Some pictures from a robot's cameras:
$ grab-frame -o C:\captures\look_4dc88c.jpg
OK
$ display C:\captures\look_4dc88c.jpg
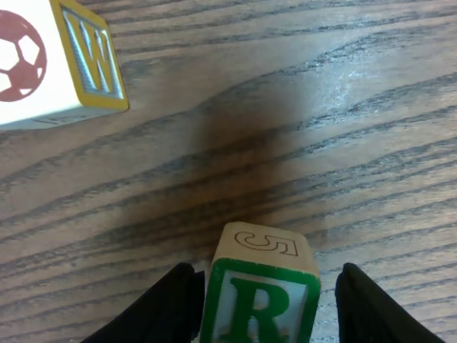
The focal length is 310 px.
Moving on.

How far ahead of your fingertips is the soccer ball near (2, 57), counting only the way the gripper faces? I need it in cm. 0.8
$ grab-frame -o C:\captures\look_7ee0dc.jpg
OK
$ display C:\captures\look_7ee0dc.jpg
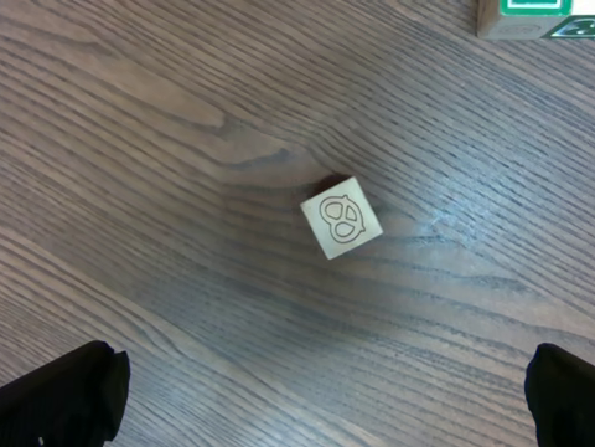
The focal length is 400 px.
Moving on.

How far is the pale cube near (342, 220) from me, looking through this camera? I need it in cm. 18.9
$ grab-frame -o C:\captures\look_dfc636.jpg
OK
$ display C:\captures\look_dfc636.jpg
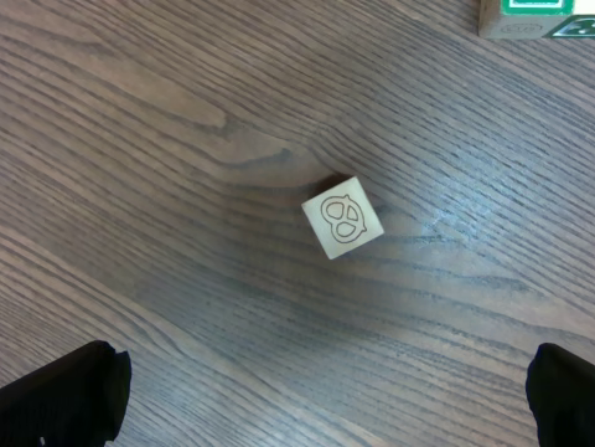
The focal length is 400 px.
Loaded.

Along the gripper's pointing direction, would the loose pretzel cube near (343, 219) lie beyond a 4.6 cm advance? Yes.
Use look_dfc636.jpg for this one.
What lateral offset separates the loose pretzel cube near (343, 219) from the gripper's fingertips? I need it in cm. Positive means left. -1.5
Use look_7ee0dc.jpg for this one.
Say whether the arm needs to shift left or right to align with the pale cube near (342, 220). right
